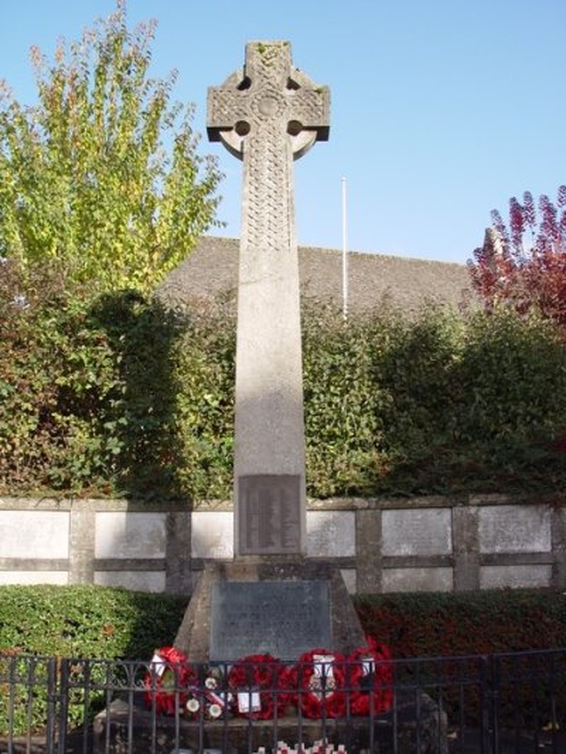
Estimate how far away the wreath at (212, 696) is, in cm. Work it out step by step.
Edge pixels: (212, 666), (212, 719)
True size ≈ 31.8 cm
Size in the image = 719 − 666 = 53 px
Focal length ≈ 1010 px
Distance from the camera = focal length × true size ÷ size in the image = 1010 × 31.8 ÷ 53 = 606.0 cm
